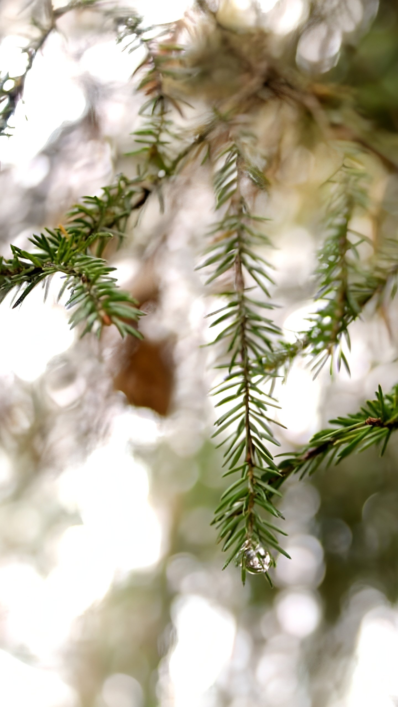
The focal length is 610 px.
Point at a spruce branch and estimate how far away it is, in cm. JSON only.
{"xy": [242, 380], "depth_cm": 13.1}
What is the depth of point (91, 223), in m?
0.156
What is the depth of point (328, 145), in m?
0.189
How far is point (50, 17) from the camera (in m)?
0.176
